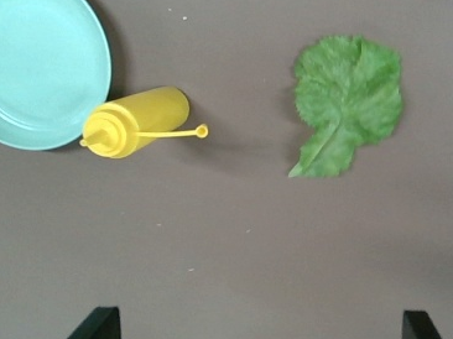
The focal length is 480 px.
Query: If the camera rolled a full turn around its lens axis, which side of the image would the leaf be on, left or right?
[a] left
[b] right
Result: b
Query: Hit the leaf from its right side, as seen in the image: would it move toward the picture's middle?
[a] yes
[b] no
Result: a
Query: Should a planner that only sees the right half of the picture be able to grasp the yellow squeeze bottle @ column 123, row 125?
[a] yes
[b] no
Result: b
